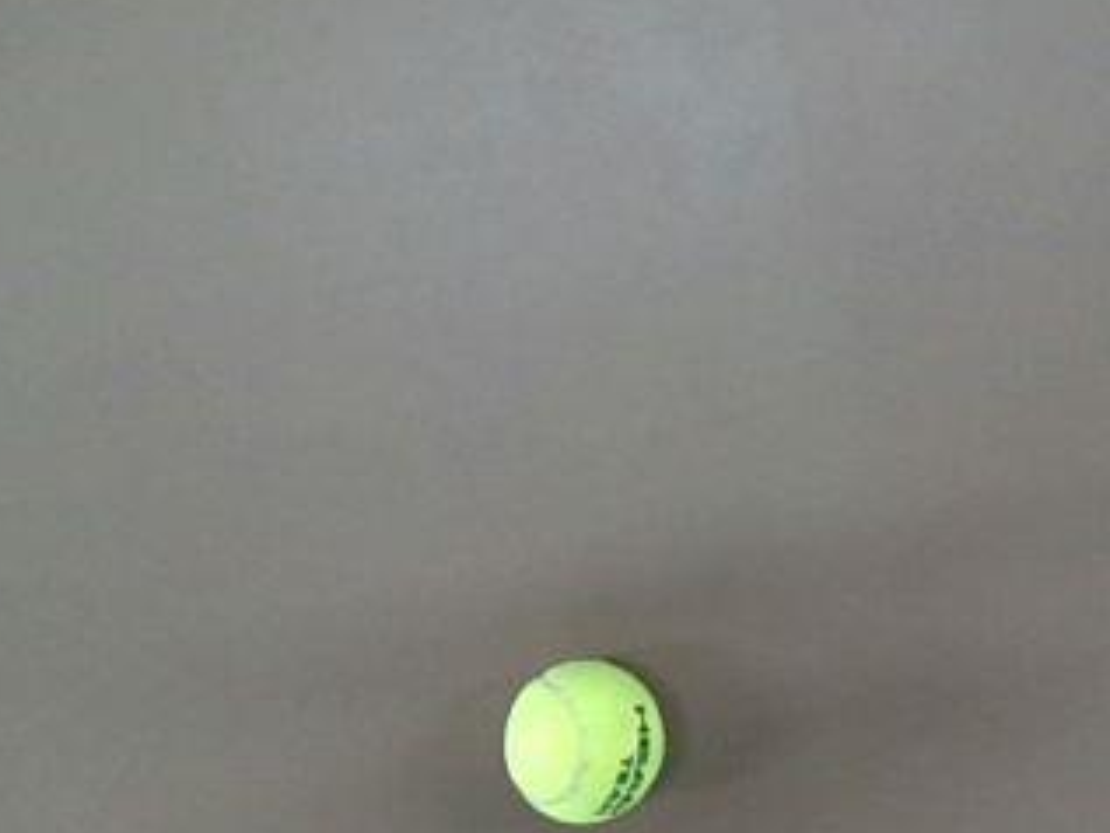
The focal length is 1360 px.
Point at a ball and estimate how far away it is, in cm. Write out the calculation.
Location: (586, 747)
Edges: (502, 742), (667, 742)
Apparent size = 667 - 502 = 165 px
Actual size ~ 6.8 cm
Distance from the camera = focal length * actual size / apparent size = 1360 * 6.8 / 165 = 56.0 cm
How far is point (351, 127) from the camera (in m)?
0.556
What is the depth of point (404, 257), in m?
0.562
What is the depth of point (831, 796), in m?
0.587
